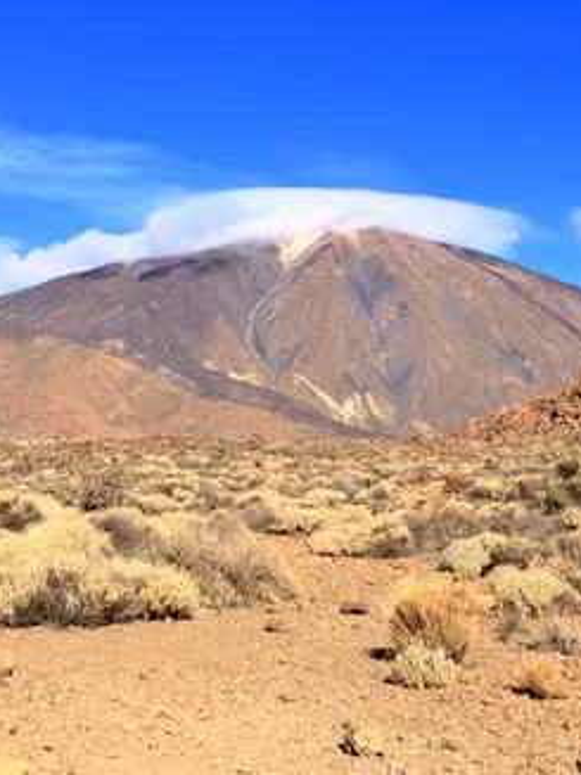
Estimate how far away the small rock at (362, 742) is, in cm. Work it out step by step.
Opposite edges: (339, 743), (385, 743)
Physical size ≈ 32.4 cm
Apparent size = 385 − 339 = 46 px
Focal length ≈ 960 px
Distance from the camera = focal length × physical size / apparent size = 960 × 32.4 / 46 = 676.2 cm
